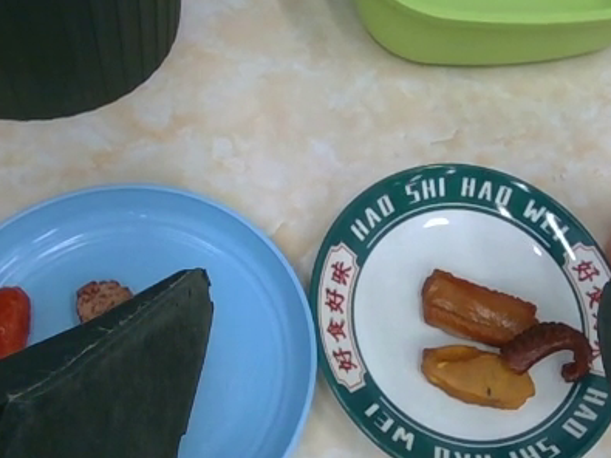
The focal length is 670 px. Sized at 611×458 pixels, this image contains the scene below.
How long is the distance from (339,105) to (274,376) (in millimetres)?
198

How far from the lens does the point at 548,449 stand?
0.36 meters

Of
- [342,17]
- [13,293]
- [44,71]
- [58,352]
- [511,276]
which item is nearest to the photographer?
[58,352]

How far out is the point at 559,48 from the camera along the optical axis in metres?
0.48

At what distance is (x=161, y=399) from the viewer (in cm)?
12.6

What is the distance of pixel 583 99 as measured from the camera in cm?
50.2

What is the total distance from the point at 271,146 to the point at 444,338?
0.556 feet

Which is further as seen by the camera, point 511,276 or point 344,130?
point 344,130

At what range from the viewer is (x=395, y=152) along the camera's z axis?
46.1 cm

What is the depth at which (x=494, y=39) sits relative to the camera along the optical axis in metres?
0.45

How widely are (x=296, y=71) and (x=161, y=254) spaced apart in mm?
169

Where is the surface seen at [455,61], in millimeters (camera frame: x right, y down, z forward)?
(112, -125, 484)

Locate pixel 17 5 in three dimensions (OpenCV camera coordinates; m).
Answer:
(-0.140, -0.110, 0.345)

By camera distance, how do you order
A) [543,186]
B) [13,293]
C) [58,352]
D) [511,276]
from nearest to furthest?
[58,352] < [13,293] < [511,276] < [543,186]

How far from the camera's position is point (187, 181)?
1.426 ft

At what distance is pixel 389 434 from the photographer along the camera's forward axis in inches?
14.13

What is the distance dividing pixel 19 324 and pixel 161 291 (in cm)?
25.9

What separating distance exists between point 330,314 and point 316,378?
37 mm

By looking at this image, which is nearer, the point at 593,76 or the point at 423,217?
the point at 423,217

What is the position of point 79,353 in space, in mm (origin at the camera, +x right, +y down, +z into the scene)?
(-32, 18, 102)

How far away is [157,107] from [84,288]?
0.14 meters

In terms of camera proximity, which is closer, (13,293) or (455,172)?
(13,293)

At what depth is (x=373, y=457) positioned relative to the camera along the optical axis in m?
0.37
